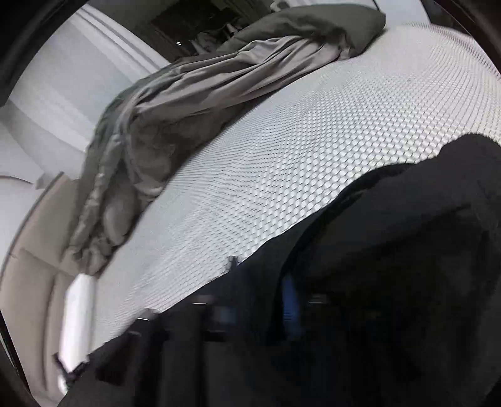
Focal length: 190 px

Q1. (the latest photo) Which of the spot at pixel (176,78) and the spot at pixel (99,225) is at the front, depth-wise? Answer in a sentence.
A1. It looks like the spot at pixel (176,78) is nearer.

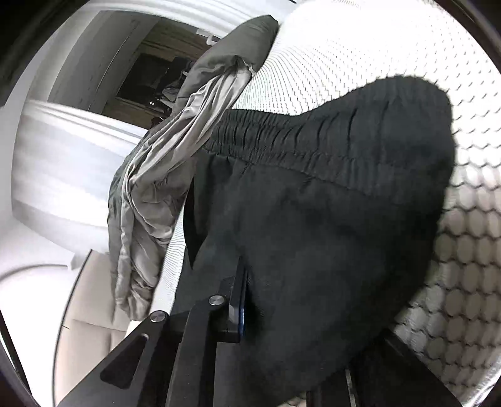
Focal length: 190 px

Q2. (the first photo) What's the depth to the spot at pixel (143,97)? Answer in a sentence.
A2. The depth is 14.5 in.

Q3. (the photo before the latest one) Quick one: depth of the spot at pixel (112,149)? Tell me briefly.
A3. Approximately 16.5 in.

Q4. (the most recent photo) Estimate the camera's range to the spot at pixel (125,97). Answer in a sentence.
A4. That's 108.8 in.

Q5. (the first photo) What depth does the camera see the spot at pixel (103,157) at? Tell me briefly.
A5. 16.8 in or so.

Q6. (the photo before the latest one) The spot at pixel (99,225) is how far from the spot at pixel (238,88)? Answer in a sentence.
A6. The distance is about 26.4 in.

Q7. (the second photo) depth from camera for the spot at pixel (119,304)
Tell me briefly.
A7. Looks like 31.5 in.

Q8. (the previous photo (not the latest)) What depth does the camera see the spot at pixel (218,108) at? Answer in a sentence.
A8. It's roughly 19.5 in from the lens.

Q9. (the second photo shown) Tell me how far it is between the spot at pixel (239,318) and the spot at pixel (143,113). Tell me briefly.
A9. Roughly 167.2 in in a straight line.

